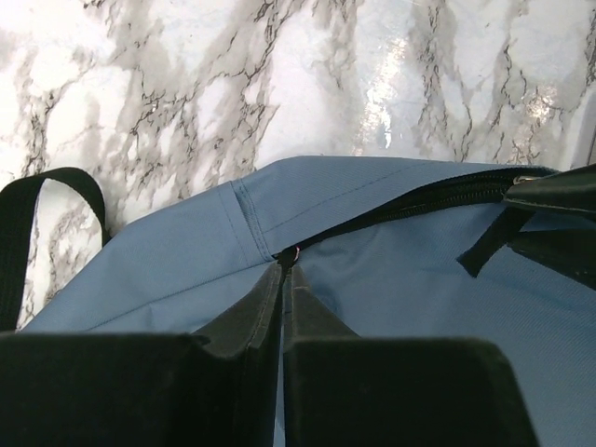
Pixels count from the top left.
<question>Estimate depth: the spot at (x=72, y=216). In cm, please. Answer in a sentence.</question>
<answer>That's 25.5cm.</answer>
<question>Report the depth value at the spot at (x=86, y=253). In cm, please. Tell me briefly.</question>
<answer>25.5cm, roughly.</answer>
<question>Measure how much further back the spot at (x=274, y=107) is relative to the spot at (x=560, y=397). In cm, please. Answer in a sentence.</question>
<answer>The spot at (x=274, y=107) is farther by 5.2cm.</answer>
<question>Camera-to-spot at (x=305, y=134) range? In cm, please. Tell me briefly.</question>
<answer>23.3cm or so.</answer>
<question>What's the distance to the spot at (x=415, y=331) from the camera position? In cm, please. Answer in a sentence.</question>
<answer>I'd say 21.1cm.</answer>
